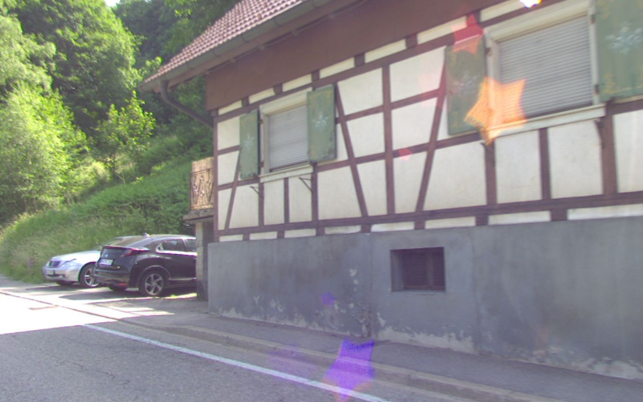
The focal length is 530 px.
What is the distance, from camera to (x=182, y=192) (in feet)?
75.3

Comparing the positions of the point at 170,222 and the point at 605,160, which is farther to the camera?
the point at 170,222

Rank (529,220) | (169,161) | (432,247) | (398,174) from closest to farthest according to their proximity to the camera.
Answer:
(529,220), (432,247), (398,174), (169,161)

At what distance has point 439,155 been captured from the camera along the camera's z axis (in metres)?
6.13

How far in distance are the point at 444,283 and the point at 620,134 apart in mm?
2659

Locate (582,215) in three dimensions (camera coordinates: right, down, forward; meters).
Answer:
(2.51, 0.13, 4.95)

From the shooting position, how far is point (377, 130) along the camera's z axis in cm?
687

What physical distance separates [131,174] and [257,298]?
35584 mm

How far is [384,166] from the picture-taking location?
6.71 meters

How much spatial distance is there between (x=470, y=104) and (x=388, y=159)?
1.31 meters

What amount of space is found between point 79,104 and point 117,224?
38.4m

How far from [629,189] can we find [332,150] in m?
3.83

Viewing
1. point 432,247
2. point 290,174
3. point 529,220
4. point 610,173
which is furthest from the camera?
point 290,174

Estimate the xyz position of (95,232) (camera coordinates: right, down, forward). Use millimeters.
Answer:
(-7578, 1050, 18496)

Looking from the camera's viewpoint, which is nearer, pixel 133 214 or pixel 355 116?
pixel 355 116

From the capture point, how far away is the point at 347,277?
6973 mm

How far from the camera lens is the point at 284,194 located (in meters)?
8.14

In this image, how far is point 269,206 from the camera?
8339mm

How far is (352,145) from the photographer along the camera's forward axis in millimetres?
7163

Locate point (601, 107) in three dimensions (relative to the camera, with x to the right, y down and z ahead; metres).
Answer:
(2.66, -0.87, 4.90)

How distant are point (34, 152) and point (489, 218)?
106 feet

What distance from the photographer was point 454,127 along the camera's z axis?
6012 millimetres
